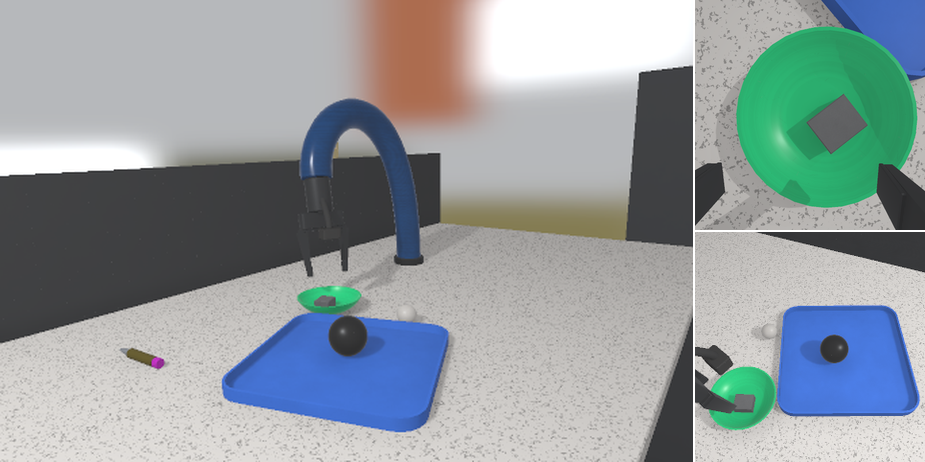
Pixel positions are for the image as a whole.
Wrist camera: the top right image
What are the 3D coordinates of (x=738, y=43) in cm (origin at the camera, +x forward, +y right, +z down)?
(16.0, -6.8, -6.9)

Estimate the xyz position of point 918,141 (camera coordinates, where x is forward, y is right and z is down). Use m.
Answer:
(0.150, 0.108, 0.026)

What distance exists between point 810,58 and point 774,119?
2.51 inches

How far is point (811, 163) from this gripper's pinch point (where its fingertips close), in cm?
6.3

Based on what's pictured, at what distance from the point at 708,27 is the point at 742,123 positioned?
108mm

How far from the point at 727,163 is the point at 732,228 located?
6.1 cm

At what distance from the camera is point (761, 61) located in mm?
127

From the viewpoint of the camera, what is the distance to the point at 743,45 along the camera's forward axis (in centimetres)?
16.0

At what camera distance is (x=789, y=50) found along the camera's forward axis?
13.3 centimetres

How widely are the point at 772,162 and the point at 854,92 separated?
9.7 cm

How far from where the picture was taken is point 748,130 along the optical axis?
5.14 inches

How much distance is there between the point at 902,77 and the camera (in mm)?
122

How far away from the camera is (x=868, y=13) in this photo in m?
0.152

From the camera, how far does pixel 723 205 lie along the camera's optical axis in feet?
0.517

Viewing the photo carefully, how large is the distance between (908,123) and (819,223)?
0.408 ft

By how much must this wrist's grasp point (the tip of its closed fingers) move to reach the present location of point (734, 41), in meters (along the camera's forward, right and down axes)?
(0.076, -0.068, -0.104)

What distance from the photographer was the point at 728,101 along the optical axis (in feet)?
0.523

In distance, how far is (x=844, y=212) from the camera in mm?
152

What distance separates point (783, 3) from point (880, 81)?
0.400ft

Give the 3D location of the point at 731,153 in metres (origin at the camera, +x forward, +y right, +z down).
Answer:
(0.158, -0.075, 0.037)
